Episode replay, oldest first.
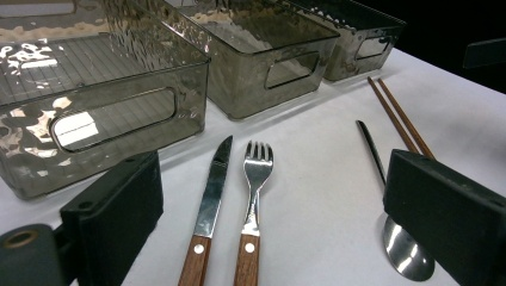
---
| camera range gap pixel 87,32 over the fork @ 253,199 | 15.9 cm. |
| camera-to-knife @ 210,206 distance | 19.4 cm. |
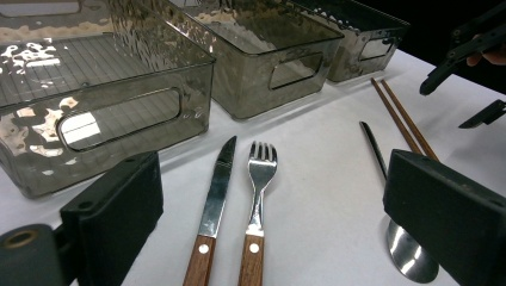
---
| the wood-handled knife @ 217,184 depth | 21.0 cm. |
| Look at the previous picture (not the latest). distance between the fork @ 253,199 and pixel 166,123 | 9.5 cm. |
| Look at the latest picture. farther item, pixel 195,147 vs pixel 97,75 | Pixel 97,75. |
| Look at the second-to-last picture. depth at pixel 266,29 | 39.7 cm. |
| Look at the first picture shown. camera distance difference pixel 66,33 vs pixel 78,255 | 29.1 cm. |
